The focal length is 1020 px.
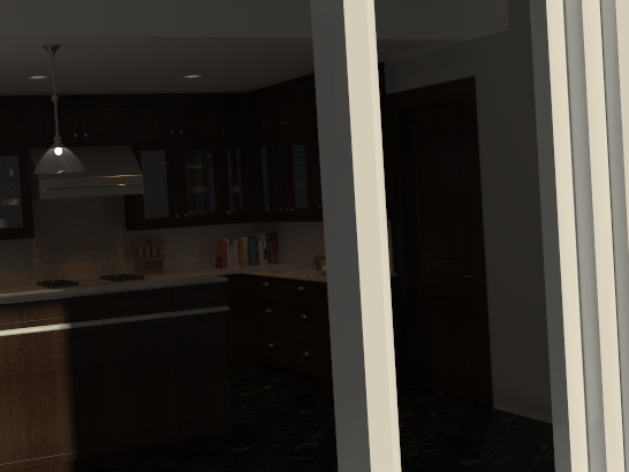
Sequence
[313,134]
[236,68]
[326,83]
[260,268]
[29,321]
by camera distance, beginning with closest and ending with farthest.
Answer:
[326,83], [29,321], [236,68], [313,134], [260,268]

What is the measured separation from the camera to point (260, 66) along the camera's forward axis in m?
7.84

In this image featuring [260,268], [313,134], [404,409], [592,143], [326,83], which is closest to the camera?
[326,83]

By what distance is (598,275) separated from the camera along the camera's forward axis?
2.76 m

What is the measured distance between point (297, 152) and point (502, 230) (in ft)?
8.14

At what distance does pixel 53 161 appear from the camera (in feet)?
19.8

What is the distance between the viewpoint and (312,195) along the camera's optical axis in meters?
8.73

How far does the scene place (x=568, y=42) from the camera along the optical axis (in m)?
2.77

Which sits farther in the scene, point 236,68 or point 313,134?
point 313,134

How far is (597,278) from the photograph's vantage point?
275 centimetres

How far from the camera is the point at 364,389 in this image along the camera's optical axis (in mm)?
2406

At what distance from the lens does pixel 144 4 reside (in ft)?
19.8

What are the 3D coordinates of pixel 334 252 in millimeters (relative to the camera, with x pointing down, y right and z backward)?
(40, 48, -2479)

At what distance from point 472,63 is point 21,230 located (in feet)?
13.6

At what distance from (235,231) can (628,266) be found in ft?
24.5

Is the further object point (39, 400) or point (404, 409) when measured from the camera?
point (404, 409)

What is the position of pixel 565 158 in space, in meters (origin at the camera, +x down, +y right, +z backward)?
(-0.21, 0.67, -2.78)

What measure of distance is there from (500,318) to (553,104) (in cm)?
449

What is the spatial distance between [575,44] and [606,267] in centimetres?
60

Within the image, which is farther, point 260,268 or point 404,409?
point 260,268

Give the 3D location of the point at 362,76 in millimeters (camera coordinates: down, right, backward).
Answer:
(-374, 111, -2388)

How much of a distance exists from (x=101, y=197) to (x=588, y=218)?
7.17 meters

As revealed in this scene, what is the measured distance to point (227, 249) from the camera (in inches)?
386
